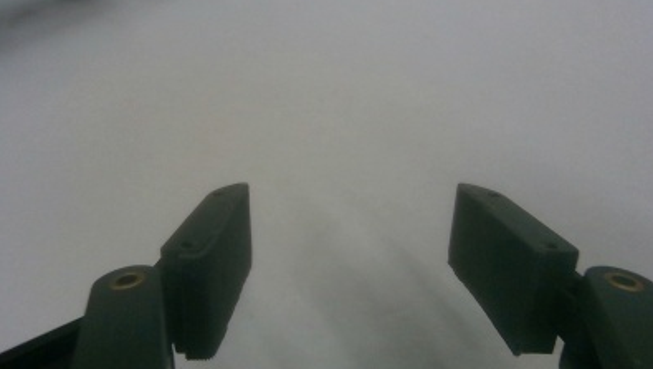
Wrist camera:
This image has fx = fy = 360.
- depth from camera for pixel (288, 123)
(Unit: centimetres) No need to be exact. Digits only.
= 18
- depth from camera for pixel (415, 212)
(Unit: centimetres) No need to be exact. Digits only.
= 14
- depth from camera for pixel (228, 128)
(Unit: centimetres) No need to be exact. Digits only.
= 18
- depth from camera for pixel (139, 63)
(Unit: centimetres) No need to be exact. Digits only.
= 23
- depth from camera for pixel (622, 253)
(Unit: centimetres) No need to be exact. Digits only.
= 12
